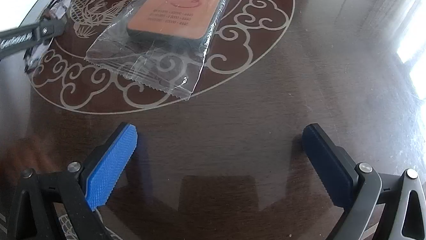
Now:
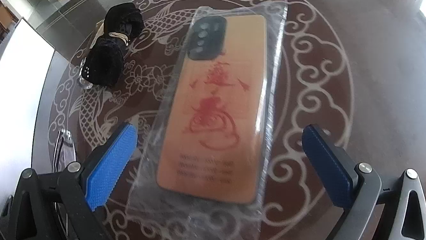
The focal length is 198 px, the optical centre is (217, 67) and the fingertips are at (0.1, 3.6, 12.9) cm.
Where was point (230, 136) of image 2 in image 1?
[194, 2]
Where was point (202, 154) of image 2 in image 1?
[170, 9]
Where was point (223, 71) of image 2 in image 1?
out of view
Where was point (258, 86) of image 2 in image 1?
out of view
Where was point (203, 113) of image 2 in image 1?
out of view
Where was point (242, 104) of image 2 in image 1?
out of view
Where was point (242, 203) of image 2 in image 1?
[192, 41]
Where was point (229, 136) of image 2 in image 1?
[193, 2]
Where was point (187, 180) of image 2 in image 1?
[153, 22]
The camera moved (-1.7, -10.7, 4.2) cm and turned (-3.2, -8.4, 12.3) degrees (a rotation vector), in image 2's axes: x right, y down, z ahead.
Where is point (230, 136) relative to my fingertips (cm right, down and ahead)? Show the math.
Same point in image 1: (194, 2)
Lens distortion: small
Corrected for the turn = (194, 2) rotated by (3.2, 8.4, -12.3) degrees = (208, -6)
Shift in y = -6 - 136 = -142 px
Pixels from centre = -6 - 67 = -73 px
Depth = (focal length · move down - pixels from centre · move ahead) / shift = (198 · (-10.7) - (-73) · 4.2) / (-142) = (-2118.6 - (-306.6)) / (-142) = -1812 / (-142) = 12.8 cm
Right of the camera ≈ 0.9 cm
Down from the camera ≈ 4.6 cm
From the fingertips = (right, down, depth) - fingertips = (0.9, 4.6, 12.8) - (0.1, 3.6, 12.9) = (0.8, 1.0, -0.1) cm
Between the fingers? yes
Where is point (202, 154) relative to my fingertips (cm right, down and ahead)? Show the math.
Same point in image 1: (170, 9)
Lens distortion: small
Corrected for the turn = (170, 9) rotated by (3.2, 8.4, -12.3) degrees = (187, 7)
Shift in y = 7 - 154 = -147 px
Pixels from centre = 7 - 67 = -60 px
Depth = (focal length · move down - pixels from centre · move ahead) / shift = (198 · (-10.7) - (-60) · 4.2) / (-147) = (-2118.6 - (-252)) / (-147) = -1866.6 / (-147) = 12.7 cm
Right of the camera ≈ -1.0 cm
Down from the camera ≈ 5.9 cm
From the fingertips = (right, down, depth) - fingertips = (-1.0, 5.9, 12.7) - (0.1, 3.6, 12.9) = (-1.1, 2.3, -0.2) cm
Between the fingers? no
